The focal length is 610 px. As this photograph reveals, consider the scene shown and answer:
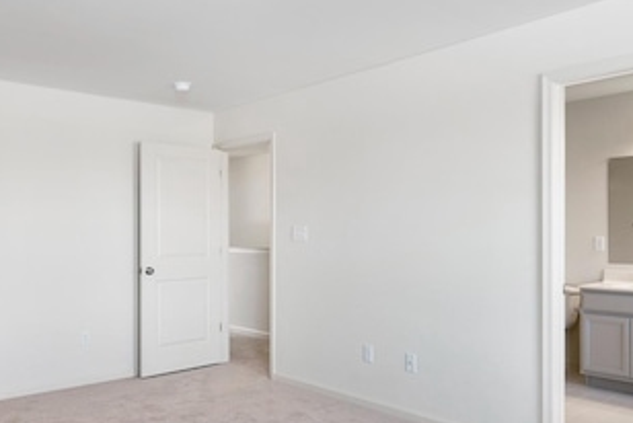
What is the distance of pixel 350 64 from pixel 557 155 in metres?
1.58

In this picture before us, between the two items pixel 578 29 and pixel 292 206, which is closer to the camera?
pixel 578 29

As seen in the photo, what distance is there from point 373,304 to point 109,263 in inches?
90.6

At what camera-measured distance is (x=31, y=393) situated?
4604 millimetres

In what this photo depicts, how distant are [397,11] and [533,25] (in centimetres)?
79

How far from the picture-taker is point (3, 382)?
4.49 meters

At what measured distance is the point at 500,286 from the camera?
3.53 meters

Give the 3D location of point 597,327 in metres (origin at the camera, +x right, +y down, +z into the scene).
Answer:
(2.19, 0.91, 4.75)

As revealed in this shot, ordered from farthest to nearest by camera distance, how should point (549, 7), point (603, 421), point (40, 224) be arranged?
point (40, 224) → point (603, 421) → point (549, 7)

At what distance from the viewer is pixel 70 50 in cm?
383

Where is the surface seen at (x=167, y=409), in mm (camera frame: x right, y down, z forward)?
(-1046, 1399, 4190)

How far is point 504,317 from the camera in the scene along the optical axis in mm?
3498

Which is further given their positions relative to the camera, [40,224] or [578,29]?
[40,224]

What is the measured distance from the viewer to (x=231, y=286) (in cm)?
797

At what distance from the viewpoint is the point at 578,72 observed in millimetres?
3233

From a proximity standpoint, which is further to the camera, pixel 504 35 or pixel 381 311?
pixel 381 311

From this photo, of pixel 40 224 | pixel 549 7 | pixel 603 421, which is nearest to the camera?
pixel 549 7

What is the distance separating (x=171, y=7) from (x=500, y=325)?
8.18ft

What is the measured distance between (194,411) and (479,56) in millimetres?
2965

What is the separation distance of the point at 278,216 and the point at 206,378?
1508 mm

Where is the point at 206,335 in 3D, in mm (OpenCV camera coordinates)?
(-1018, 1160, 5572)

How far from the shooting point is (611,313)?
185 inches

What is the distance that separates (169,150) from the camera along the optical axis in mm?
5341
